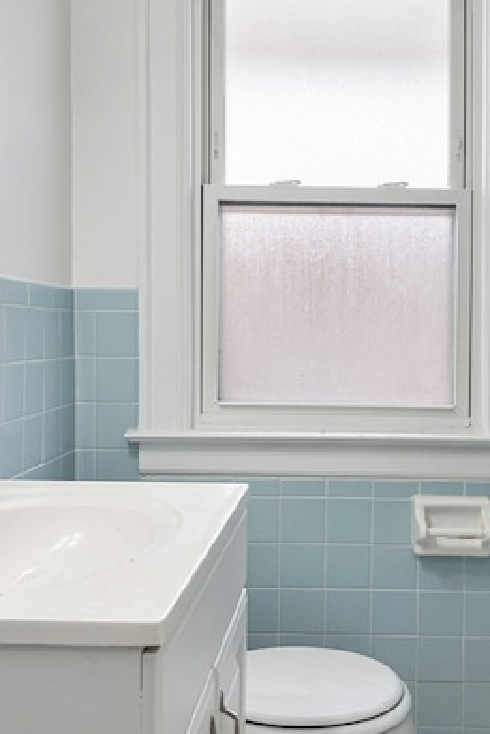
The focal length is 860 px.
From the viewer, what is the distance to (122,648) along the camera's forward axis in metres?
0.78

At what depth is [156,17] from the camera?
2.12m

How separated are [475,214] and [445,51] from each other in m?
0.43

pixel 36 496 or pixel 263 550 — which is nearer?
pixel 36 496

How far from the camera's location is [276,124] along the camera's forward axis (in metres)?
2.20

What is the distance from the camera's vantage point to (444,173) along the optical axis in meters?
2.15

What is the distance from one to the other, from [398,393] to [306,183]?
586 millimetres

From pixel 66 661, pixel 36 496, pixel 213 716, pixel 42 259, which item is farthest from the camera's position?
pixel 42 259

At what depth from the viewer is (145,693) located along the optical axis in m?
0.78

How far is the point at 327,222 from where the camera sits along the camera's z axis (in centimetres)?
219

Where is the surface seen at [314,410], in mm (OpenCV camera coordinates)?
(184, 108, 2182)

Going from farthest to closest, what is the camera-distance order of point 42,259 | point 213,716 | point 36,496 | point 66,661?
point 42,259, point 36,496, point 213,716, point 66,661

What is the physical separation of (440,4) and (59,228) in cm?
111

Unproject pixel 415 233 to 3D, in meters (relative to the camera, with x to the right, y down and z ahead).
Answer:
(0.44, -0.34, 2.16)

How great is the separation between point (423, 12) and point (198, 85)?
61cm

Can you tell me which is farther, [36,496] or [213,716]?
[36,496]

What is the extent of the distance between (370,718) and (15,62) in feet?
4.70

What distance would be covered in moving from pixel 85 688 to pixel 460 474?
4.76 feet

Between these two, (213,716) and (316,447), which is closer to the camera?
(213,716)

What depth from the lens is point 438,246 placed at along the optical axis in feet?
7.08

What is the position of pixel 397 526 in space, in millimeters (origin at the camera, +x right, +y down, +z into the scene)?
(380, 391, 2090)

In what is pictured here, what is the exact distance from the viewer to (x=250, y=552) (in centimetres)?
212

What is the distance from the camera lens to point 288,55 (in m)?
2.20
